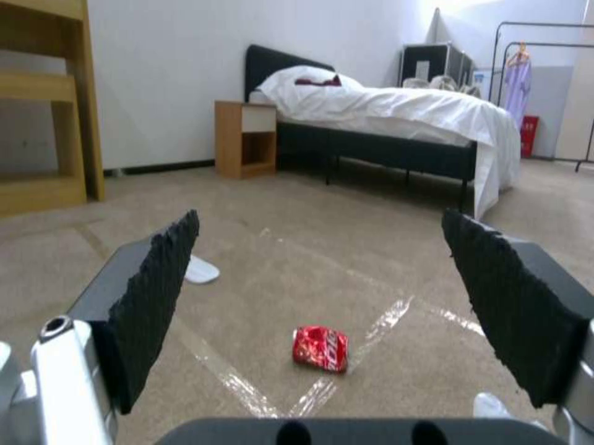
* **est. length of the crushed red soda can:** 13.0 centimeters.
